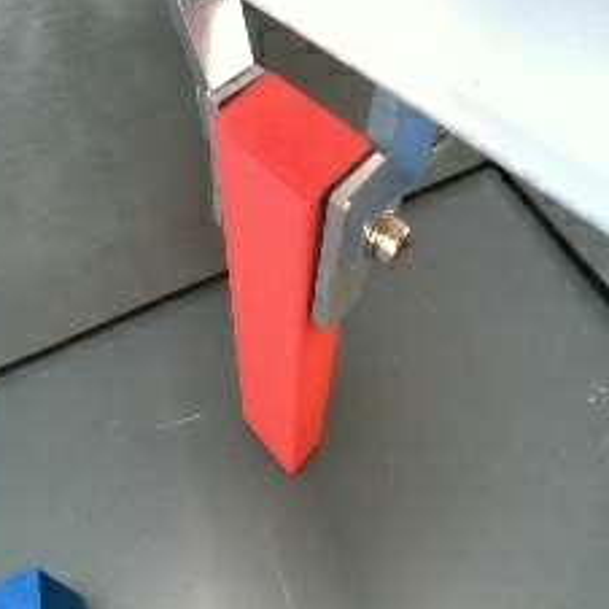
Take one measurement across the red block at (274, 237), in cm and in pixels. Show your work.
Real span ≈ 14.1 cm
Opposite edges: (246, 419), (298, 92)
Apparent span = √((298 - 246)² + (419 - 92)²) = 331 px
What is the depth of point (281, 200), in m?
0.127
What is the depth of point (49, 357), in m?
0.277
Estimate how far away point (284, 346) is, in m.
0.170
